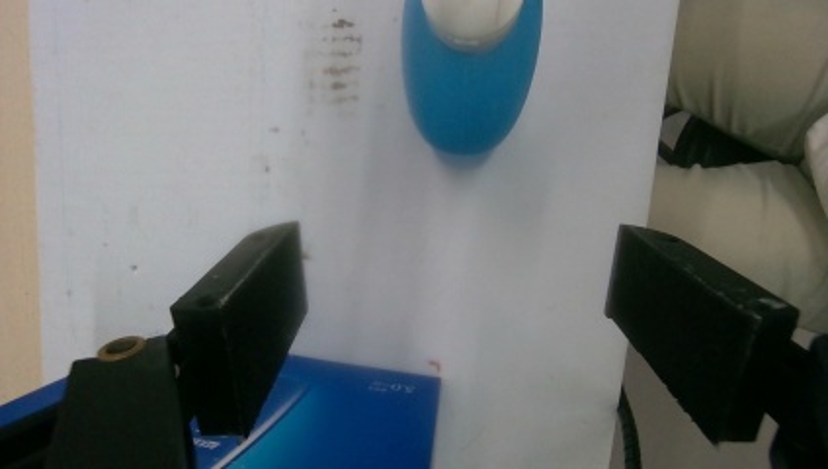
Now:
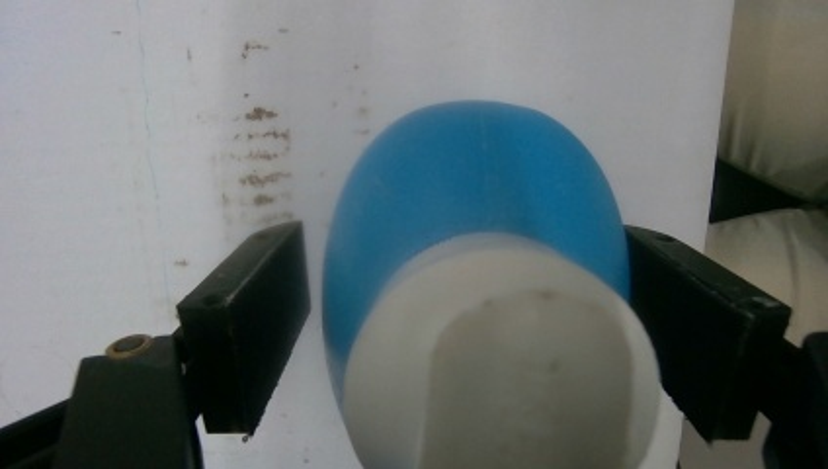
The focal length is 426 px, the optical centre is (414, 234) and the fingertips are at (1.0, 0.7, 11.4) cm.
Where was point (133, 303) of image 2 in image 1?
[238, 158]
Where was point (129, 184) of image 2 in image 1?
[246, 70]
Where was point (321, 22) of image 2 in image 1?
out of view
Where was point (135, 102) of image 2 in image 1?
[257, 12]
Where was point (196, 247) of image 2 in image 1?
[286, 118]
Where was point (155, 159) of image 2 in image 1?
[265, 53]
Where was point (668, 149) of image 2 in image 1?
[632, 61]
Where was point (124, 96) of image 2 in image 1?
[250, 7]
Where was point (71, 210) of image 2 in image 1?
[202, 86]
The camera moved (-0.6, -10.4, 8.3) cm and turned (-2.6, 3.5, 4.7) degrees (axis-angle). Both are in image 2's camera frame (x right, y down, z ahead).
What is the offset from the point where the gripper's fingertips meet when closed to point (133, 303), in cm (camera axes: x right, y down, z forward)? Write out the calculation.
In image 1: (238, 158)
Lens distortion: small
Corrected for the turn = (238, 158) rotated by (2.6, -3.5, -4.7) degrees = (198, 152)
Disparity in y = 152 − 303 = -151 px
Pixels from centre = 152 − 234 = -82 px
Depth = (focal length × move down − pixels from centre × move ahead) / disparity = (426 × (-10.4) − (-82) × 8.3) / (-151) = (-4430.4 − (-680.6)) / (-151) = -3749.8 / (-151) = 24.8 cm
Right of the camera ≈ -16.6 cm
Down from the camera ≈ 4.1 cm
Offset = (right, down, depth) − fingertips = (-16.6, 4.1, 24.8) − (1.0, 0.7, 11.4) = (-17.6, 3.4, 13.4) cm
Between the fingers? no
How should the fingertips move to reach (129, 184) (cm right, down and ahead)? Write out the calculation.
In image 1: (246, 70)
Lens distortion: small
Corrected for the turn = (246, 70) rotated by (2.6, -3.5, -4.7) degrees = (197, 59)
Disparity in y = 59 − 184 = -125 px
Pixels from centre = 59 − 234 = -175 px
Depth = (focal length × move down − pixels from centre × move ahead) / disparity = (426 × (-10.4) − (-175) × 8.3) / (-125) = (-4430.4 − (-1452.5)) / (-125) = -2977.9 / (-125) = 23.8 cm
Right of the camera ≈ -16.1 cm
Down from the camera ≈ -2.8 cm
Offset = (right, down, depth) − fingertips = (-16.1, -2.8, 23.8) − (1.0, 0.7, 11.4) = (-17.1, -3.5, 12.4) cm
Between the fingers? no
